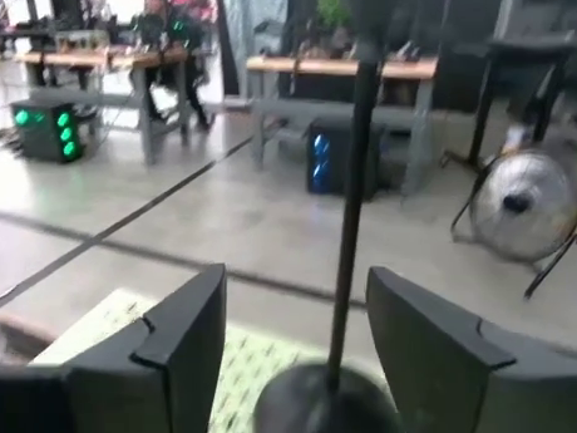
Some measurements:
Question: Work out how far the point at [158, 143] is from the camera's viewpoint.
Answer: Roughly 3.77 m

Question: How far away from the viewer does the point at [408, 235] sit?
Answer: Roughly 2.35 m

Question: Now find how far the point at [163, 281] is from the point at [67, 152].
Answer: Roughly 2.05 m

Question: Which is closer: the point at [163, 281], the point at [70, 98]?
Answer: The point at [163, 281]

